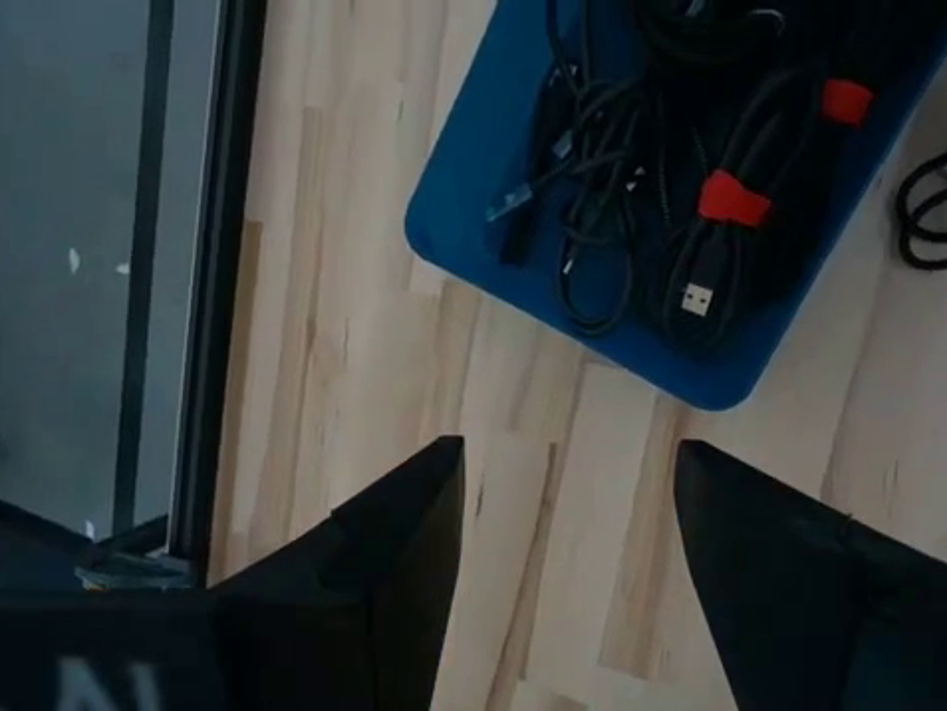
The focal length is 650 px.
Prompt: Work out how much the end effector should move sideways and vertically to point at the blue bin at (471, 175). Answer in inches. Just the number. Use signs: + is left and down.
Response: 1.5, -1.3

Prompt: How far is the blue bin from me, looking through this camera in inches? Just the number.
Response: 13.3

